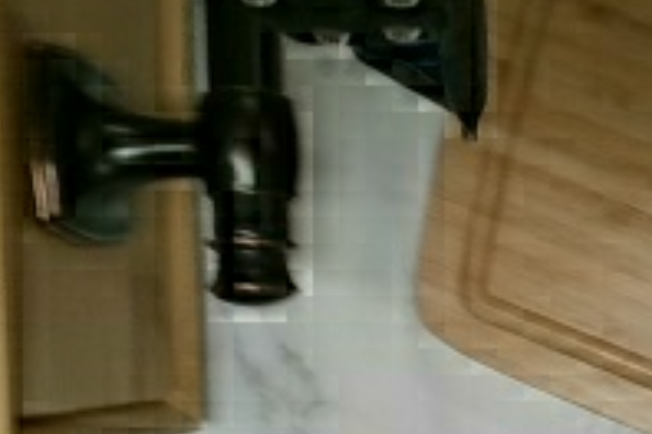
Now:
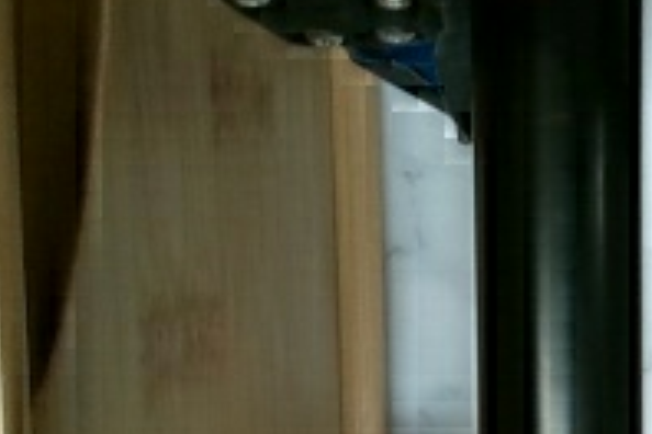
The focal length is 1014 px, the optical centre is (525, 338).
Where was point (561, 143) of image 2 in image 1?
out of view
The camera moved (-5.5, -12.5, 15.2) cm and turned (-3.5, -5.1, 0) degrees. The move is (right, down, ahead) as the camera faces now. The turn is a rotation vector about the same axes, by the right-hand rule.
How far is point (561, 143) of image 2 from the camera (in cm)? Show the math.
Same point in image 1: out of view, so can't triangulate
Depth by eye ≈ 12.0 cm
